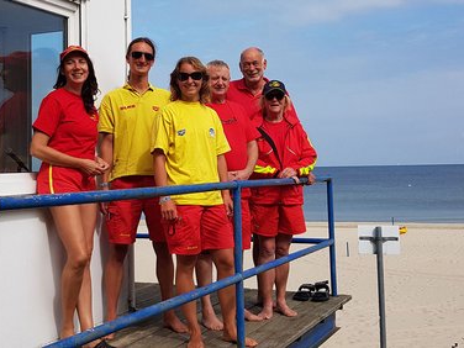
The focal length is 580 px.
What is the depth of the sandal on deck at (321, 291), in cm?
505.9
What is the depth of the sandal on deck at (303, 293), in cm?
509.0
